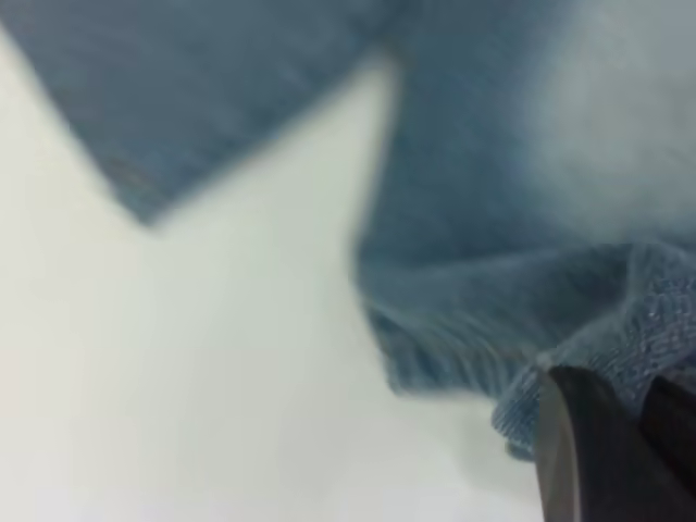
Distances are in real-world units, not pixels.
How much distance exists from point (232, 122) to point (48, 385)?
16.3 centimetres

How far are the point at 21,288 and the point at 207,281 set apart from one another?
0.346 ft

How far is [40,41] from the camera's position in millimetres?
323

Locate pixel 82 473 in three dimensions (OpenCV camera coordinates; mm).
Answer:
(-133, 100, 328)

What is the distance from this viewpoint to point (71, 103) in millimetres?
318

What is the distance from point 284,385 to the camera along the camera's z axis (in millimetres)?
291

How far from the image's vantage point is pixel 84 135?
316mm

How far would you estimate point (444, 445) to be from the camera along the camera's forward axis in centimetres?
26.8

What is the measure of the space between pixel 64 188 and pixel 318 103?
0.14m

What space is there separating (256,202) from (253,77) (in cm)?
5.3

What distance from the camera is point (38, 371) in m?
0.34

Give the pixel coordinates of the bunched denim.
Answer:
[610, 337]

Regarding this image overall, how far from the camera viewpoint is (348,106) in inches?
10.89

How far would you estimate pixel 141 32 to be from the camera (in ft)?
0.99

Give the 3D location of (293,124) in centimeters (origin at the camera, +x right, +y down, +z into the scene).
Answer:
(-2.6, -6.2, 28.5)
